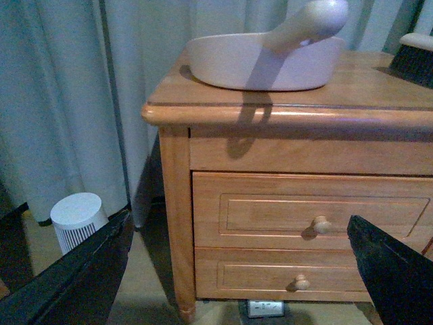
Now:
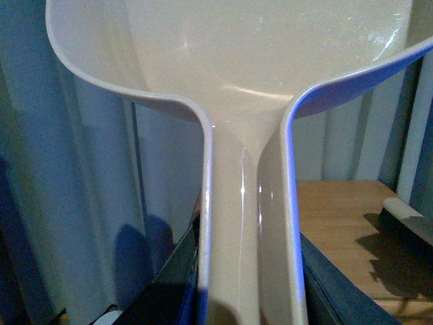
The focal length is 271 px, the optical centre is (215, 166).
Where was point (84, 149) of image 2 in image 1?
[47, 46]
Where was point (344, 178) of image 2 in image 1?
hidden
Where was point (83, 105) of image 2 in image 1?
out of view
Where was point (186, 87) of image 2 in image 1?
out of view
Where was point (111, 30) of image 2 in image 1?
out of view
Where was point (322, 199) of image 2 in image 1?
hidden
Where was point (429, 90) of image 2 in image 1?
out of view
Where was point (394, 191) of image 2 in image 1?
hidden
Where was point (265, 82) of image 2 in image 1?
out of view
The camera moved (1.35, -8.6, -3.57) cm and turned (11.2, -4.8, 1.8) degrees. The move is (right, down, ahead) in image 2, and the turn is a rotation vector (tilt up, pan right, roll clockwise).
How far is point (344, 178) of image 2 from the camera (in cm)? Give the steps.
In image 1: hidden, so can't triangulate
Depth ≈ 76.1 cm
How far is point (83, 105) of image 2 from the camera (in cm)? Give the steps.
In image 1: out of view, so can't triangulate
Depth ≈ 60.3 cm
